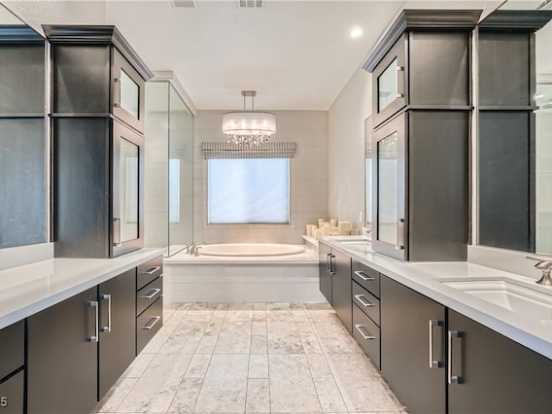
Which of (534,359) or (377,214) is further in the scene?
(377,214)

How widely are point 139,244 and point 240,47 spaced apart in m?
2.17

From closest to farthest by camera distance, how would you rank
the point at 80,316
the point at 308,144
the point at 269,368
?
the point at 80,316
the point at 269,368
the point at 308,144

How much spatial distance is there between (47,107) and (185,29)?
5.01 ft

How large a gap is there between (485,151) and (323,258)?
2.02 metres

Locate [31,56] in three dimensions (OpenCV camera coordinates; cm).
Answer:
(-144, -89, 190)

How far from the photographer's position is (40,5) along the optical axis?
79.5 inches

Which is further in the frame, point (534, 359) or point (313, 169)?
point (313, 169)

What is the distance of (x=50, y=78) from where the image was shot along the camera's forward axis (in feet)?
6.54

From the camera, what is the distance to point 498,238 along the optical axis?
70.6 inches

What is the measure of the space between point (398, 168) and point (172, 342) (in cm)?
224

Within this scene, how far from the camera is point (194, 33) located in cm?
305

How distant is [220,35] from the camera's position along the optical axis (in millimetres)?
3082

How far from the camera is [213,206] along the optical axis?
5526 mm

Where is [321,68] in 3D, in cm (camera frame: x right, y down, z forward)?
(52, -162, 389)

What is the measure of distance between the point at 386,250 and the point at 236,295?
216 cm

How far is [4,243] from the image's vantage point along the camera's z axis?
5.48 ft

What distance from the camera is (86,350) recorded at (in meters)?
1.44

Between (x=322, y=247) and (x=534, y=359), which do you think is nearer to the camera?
(x=534, y=359)

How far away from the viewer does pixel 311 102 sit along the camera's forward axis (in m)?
5.16

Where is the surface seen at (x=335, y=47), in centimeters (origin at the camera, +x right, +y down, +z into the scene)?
(60, -161, 336)

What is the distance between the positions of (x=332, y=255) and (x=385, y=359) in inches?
51.5

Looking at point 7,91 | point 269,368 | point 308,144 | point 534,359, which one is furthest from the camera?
point 308,144
